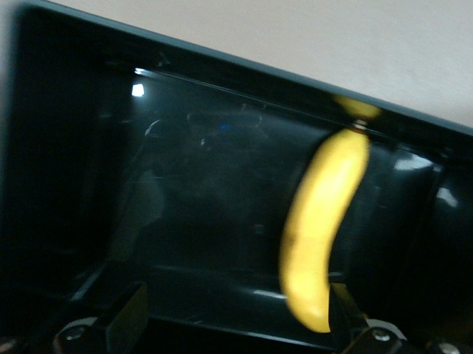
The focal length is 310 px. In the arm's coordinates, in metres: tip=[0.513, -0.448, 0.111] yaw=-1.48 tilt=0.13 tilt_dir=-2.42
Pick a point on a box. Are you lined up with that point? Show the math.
Box: pixel (200, 189)
Spot straight below the gripper: (235, 229)
Error right in the picture ≈ -0.030 m
Error up in the picture ≈ 0.038 m
Picture right, in the arm's axes = (cos(yaw), sin(yaw)) = (cos(-1.48), sin(-1.48)) = (0.091, -0.996)
Picture up, in the arm's axes = (-sin(yaw), cos(yaw)) = (0.996, 0.091)
Move = error right × picture right + error up × picture up = -0.030 × (0.091, -0.996) + 0.038 × (0.996, 0.091) = (0.035, 0.033) m
Goal = tip + move = (0.513, -0.448) + (0.035, 0.033) = (0.548, -0.415) m
Length of the move = √(0.035² + 0.033²) = 0.048 m
Lined up (within 0.02 m)? 0.048 ≥ 0.02, so no
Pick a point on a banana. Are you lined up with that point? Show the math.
Banana: pixel (322, 227)
Spot straight below the gripper: (235, 229)
Error right in the picture ≈ 0.067 m
Error up in the picture ≈ 0.012 m
Picture right, in the arm's axes = (cos(yaw), sin(yaw)) = (cos(-1.48), sin(-1.48)) = (0.091, -0.996)
Picture up, in the arm's axes = (-sin(yaw), cos(yaw)) = (0.996, 0.091)
Move = error right × picture right + error up × picture up = 0.067 × (0.091, -0.996) + 0.012 × (0.996, 0.091) = (0.018, -0.066) m
Goal = tip + move = (0.513, -0.448) + (0.018, -0.066) = (0.531, -0.514) m
Length of the move = √(0.018² + (-0.066)²) = 0.068 m
Lined up (within 0.02 m)? 0.068 ≥ 0.02, so no
